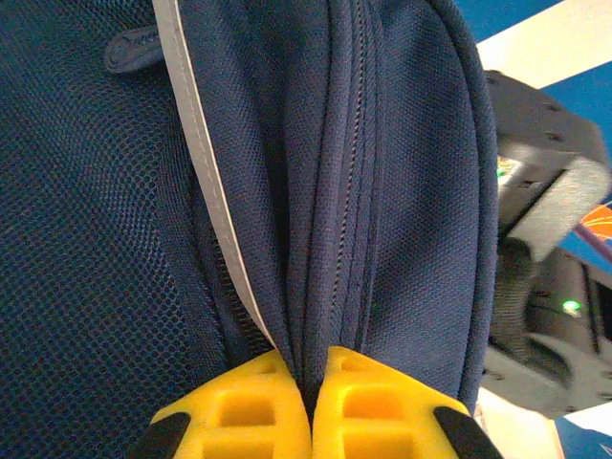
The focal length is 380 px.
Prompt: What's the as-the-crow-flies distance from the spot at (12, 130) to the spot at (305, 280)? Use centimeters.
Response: Around 11.7 centimeters.

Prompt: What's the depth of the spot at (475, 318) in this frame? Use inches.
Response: Around 4.3 inches.

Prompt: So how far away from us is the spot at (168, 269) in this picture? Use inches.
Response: Around 4.3 inches.

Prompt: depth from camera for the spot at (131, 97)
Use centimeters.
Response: Around 12.2 centimeters.

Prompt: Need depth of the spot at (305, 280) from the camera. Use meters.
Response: Around 0.084 meters.

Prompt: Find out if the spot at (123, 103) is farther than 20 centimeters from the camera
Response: No.

